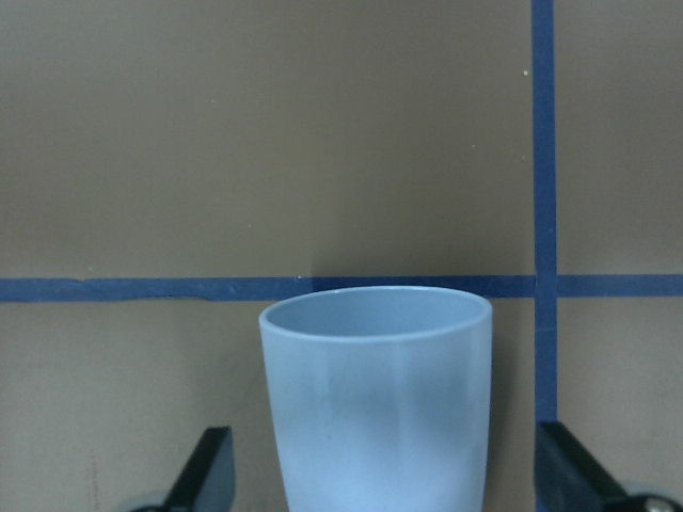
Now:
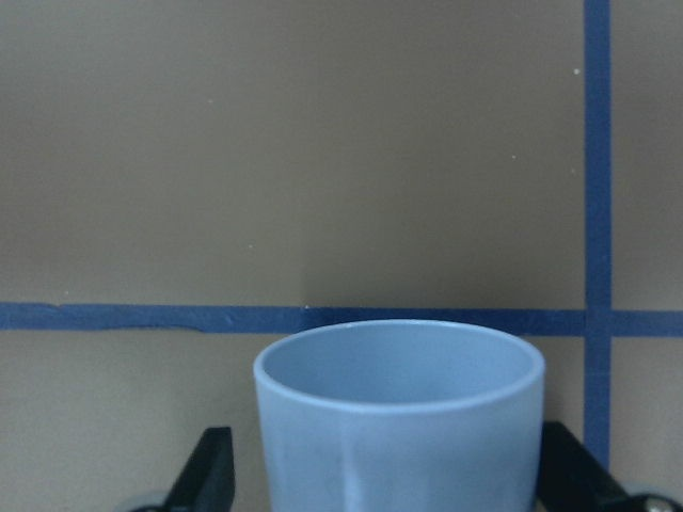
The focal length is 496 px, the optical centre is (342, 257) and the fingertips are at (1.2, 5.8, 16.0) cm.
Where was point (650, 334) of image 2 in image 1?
[590, 295]
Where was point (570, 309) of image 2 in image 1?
[522, 275]
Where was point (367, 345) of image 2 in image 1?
[351, 306]
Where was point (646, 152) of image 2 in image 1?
[584, 140]
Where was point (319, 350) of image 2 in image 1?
[310, 311]
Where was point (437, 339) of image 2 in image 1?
[409, 300]
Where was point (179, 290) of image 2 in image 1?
[189, 265]
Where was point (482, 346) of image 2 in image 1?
[446, 303]
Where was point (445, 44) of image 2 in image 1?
[414, 49]
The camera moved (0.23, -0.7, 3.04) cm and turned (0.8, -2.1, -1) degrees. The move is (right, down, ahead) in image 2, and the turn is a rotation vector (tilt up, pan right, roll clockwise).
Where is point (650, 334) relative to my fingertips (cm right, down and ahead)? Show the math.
Match in image 1: (590, 295)
Lens distortion: small
Without the rotation = (590, 295) rotated by (-0.8, 2.1, 1) degrees = (613, 307)
Disparity in x = 613 − 650 = -37 px
Pixels from centre = 613 − 342 = 271 px
Depth = (focal length × move right − pixels from centre × move ahead) ÷ disparity = (496 × 0.23 − 271 × 3.04) ÷ (-37) = (114.08 − 823.84) ÷ (-37) = -709.76 ÷ (-37) = 19.2 cm
Right of the camera = (x − centre x) × depth ÷ focal length = (650 − 342) × 19.2 ÷ 496 = 11.9 cm
Down from the camera = (y − centre y) × depth ÷ focal length = (334 − 257) × 19.2 ÷ 496 = 3.0 cm
From the fingertips = (right, down, depth) − fingertips = (11.9, 3.0, 19.2) − (1.2, 5.8, 16.0) = (10.7, -2.8, 3.2) cm
Between the fingers? no
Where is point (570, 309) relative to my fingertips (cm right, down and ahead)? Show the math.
Match in image 1: (522, 275)
Lens distortion: small
Without the rotation = (522, 275) rotated by (-0.8, 2.1, 1) degrees = (543, 286)
Disparity in x = 543 − 570 = -27 px
Pixels from centre = 543 − 342 = 201 px
Depth = (focal length × move right − pixels from centre × move ahead) ÷ disparity = (496 × 0.23 − 201 × 3.04) ÷ (-27) = (114.08 − 611.04) ÷ (-27) = -496.96 ÷ (-27) = 18.4 cm
Right of the camera = (x − centre x) × depth ÷ focal length = (570 − 342) × 18.4 ÷ 496 = 8.5 cm
Down from the camera = (y − centre y) × depth ÷ focal length = (309 − 257) × 18.4 ÷ 496 = 1.9 cm
From the fingertips = (right, down, depth) − fingertips = (8.5, 1.9, 18.4) − (1.2, 5.8, 16.0) = (7.3, -3.9, 2.4) cm
Between the fingers? no
